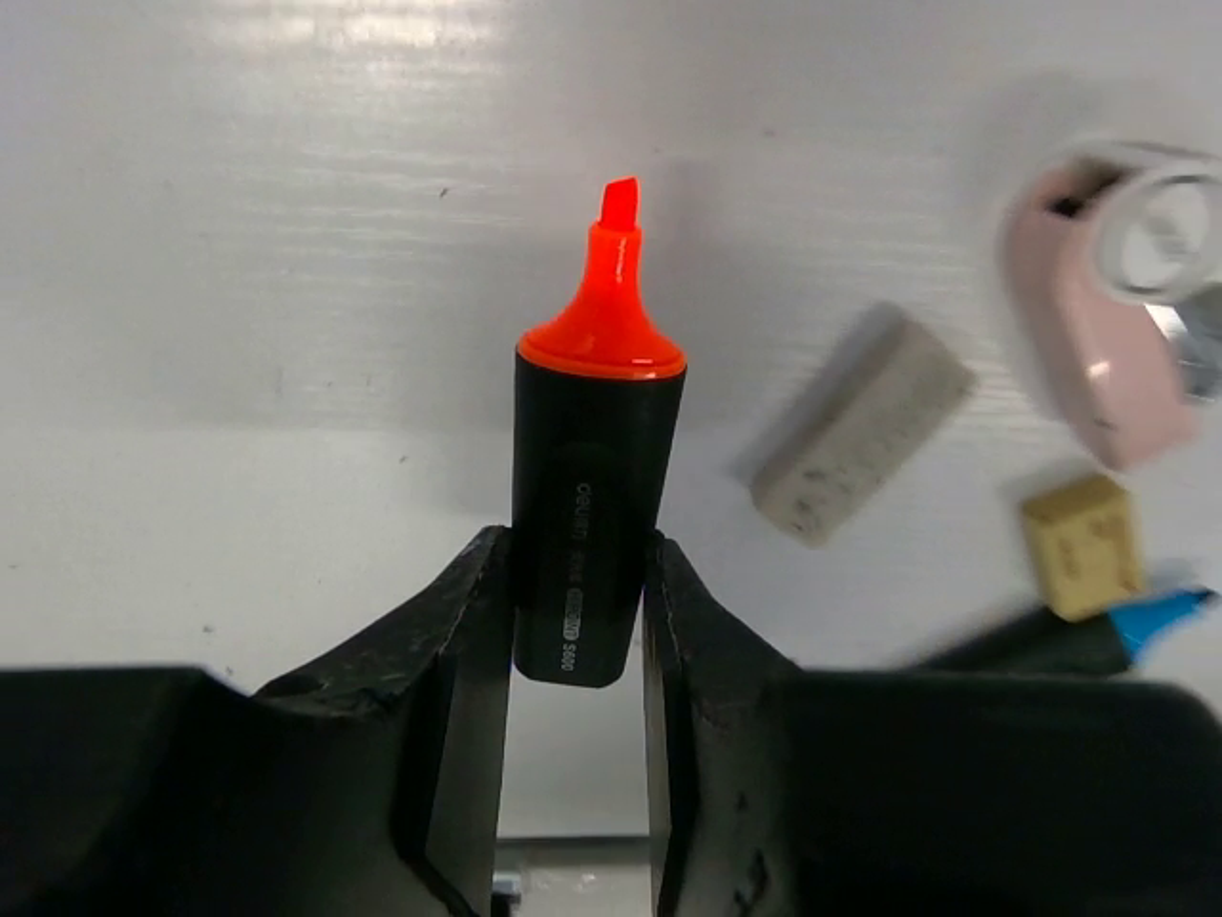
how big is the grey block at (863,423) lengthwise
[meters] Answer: 0.054 m
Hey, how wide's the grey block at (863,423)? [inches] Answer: 0.9 in
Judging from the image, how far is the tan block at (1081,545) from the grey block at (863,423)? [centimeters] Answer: 6.9 cm
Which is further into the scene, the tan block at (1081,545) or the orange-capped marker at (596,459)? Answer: the tan block
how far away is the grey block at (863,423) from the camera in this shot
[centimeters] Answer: 16.5 cm
